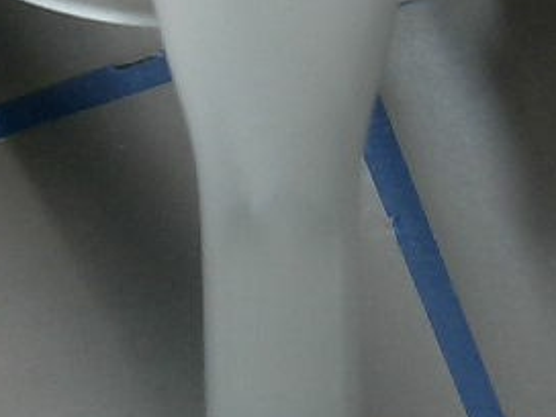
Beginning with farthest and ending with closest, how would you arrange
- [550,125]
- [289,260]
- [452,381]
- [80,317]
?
[80,317]
[452,381]
[550,125]
[289,260]

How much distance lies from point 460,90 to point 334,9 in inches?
4.28

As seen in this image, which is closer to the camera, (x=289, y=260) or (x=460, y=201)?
(x=289, y=260)

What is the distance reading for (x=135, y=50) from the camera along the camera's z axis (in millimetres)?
250

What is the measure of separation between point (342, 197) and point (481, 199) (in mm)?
113

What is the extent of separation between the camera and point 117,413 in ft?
1.049

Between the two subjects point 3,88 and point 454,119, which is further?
point 3,88

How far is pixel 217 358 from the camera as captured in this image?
0.450ft

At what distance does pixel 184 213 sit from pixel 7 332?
91 millimetres

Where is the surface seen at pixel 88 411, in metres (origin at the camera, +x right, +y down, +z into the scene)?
(-0.064, 0.069, 0.324)

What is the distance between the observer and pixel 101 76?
25.8 centimetres

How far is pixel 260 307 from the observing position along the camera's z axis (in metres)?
0.133

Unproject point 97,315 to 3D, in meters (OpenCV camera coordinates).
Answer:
(-0.058, 0.034, 0.301)

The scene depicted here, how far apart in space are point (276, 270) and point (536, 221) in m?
0.122

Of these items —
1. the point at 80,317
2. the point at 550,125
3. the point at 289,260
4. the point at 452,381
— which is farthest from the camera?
the point at 80,317

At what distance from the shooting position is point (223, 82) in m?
0.126

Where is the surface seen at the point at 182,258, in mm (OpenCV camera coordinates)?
(-28, 15, 278)

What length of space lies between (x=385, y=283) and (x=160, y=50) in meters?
0.087

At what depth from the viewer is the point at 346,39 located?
126 mm

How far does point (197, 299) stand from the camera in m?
0.284

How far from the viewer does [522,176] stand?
232mm

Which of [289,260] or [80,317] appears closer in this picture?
[289,260]
